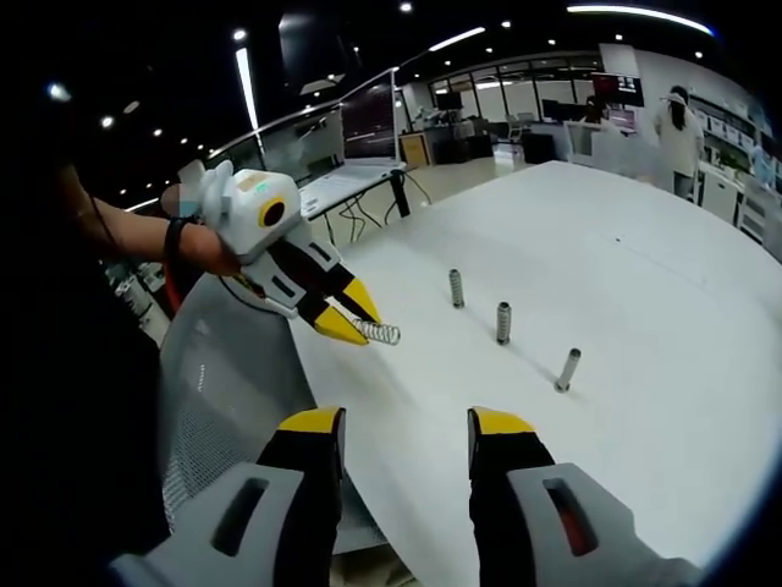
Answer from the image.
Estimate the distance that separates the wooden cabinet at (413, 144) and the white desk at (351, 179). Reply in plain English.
Approximately 477.1 centimeters.
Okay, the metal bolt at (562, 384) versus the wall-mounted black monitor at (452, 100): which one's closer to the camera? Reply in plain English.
The metal bolt is closer to the camera.
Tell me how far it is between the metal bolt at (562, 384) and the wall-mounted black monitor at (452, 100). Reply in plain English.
Around 544.4 centimeters, point to point.
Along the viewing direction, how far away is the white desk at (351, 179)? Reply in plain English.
59.1 centimeters.
